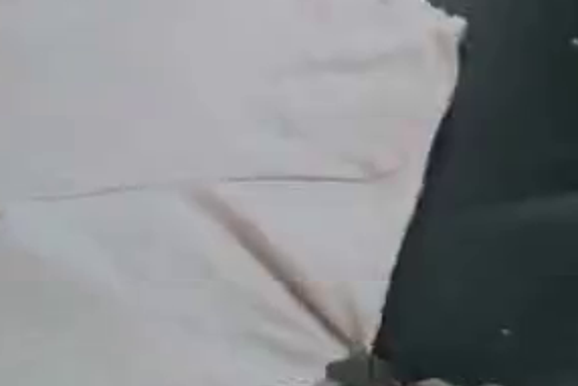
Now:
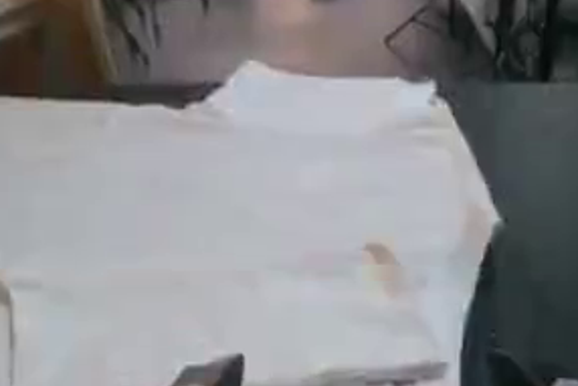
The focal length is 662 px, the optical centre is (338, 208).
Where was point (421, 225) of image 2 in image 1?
out of view
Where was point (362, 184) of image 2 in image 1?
out of view
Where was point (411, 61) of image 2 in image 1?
out of view
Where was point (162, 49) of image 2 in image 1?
out of view
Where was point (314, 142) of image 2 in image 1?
out of view
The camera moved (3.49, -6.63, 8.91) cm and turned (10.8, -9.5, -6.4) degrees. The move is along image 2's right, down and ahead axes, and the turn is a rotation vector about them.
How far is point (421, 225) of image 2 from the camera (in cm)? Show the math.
In image 1: out of view, so can't triangulate
Depth ≈ 37.4 cm
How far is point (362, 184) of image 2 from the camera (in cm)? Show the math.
In image 1: out of view, so can't triangulate
Depth ≈ 42.3 cm
